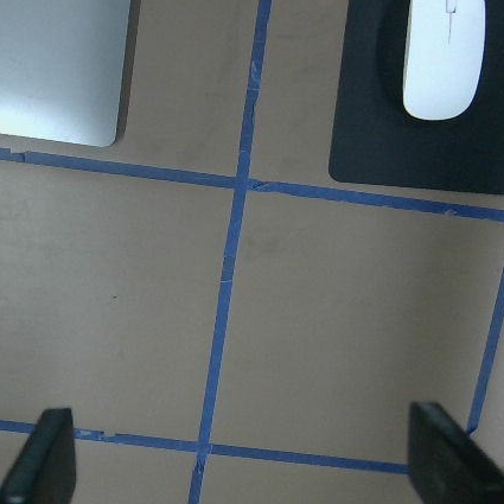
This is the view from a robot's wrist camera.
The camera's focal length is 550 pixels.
move needed by the fingertips to reach the mouse, gripper frame
(in millimeters)
right: 176, then up: 181, then forward: 279
